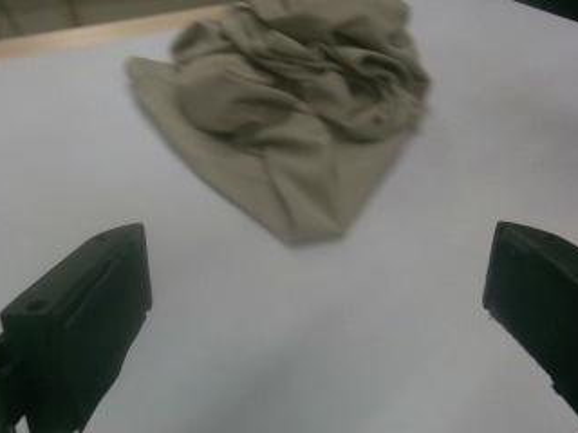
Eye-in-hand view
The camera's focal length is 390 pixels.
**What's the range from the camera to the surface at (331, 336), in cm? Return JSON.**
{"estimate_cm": 16.6}

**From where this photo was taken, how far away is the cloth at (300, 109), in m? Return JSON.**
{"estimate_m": 0.252}

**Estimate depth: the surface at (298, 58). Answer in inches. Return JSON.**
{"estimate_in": 9.9}

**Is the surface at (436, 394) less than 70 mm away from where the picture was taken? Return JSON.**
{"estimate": false}

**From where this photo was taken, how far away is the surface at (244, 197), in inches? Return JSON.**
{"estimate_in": 8.7}

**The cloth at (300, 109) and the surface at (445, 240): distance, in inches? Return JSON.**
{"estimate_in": 4.7}

